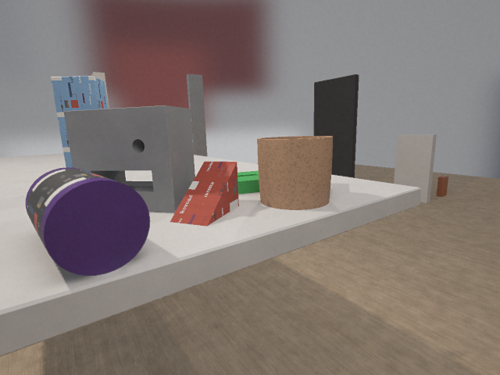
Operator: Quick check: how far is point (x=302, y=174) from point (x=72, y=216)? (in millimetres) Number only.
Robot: 239
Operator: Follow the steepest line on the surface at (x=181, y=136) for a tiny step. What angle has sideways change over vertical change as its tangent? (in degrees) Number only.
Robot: 0
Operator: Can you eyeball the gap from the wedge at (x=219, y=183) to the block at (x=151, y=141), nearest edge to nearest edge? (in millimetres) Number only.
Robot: 15
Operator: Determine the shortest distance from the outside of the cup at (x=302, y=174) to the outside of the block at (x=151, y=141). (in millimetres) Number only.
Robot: 93
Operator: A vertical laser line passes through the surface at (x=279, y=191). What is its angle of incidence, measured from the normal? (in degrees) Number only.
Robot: 87
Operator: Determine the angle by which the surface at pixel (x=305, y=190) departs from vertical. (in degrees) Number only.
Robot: 3
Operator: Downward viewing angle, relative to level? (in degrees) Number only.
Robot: 12
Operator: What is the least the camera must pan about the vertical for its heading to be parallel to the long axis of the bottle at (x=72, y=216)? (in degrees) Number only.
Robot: 42
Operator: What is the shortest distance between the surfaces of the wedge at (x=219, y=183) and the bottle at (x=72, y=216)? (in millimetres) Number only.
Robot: 58
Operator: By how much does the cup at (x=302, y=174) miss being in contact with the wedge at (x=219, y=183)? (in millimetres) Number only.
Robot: 30
